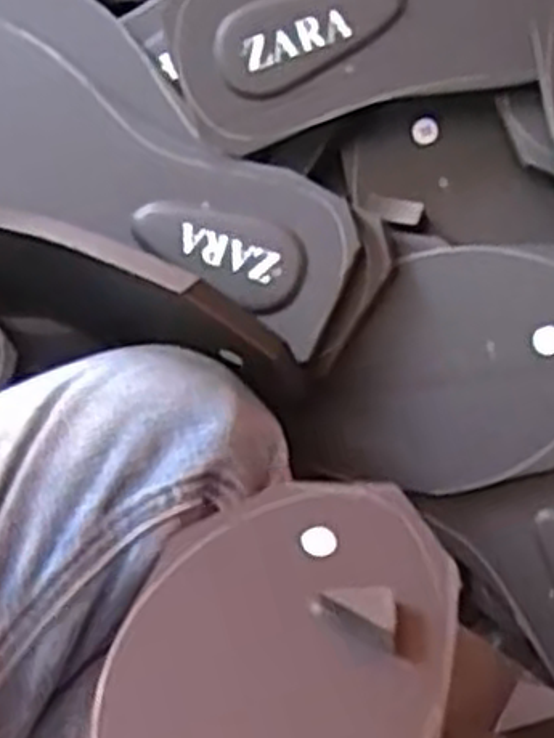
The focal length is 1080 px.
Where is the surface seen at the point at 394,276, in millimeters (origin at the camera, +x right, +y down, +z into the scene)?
(50, -39, 459)

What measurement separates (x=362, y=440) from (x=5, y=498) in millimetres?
157

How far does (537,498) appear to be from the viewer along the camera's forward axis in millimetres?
446

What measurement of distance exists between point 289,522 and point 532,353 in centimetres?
13.6

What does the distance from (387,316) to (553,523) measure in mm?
111

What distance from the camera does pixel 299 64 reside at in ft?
1.507

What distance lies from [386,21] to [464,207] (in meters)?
0.085

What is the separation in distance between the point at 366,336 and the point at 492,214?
0.076 meters

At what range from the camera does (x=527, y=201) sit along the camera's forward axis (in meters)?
0.461

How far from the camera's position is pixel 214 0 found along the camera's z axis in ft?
1.516

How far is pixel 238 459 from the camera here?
40.2 centimetres

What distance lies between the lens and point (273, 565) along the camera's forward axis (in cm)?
35.9

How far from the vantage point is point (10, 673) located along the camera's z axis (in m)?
0.373

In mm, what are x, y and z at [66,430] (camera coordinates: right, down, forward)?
(-77, 23, 397)

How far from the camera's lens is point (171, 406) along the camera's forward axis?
0.401 m

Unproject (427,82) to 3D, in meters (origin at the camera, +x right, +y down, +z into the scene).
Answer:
(0.062, -0.117, 0.448)

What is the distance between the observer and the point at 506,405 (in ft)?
1.455

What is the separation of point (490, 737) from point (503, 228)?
0.699 feet
